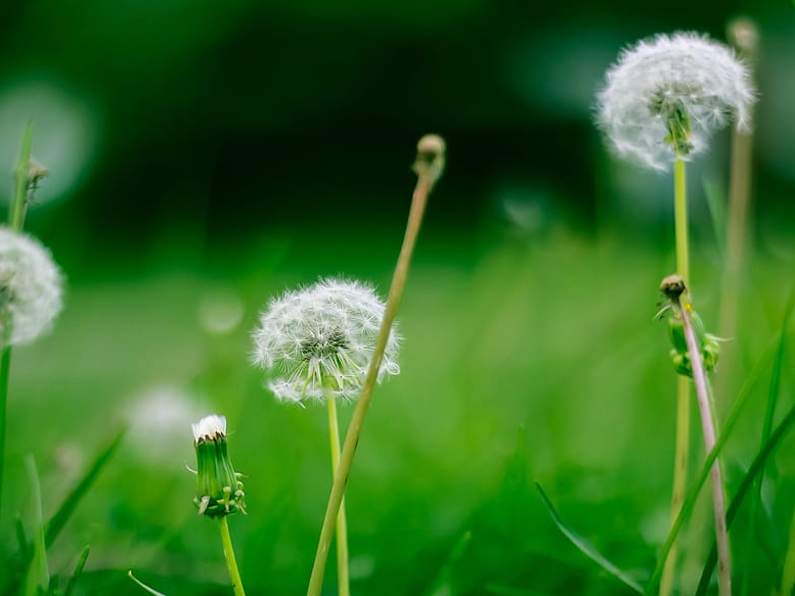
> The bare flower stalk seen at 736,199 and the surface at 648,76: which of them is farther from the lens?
The bare flower stalk seen at 736,199.
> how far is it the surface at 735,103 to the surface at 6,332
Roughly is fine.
0.25 metres.
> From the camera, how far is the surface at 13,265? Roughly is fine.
0.45 metres.
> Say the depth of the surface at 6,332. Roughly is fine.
0.45 metres.
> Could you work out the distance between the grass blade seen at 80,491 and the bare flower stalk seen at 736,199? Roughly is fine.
0.26 metres.
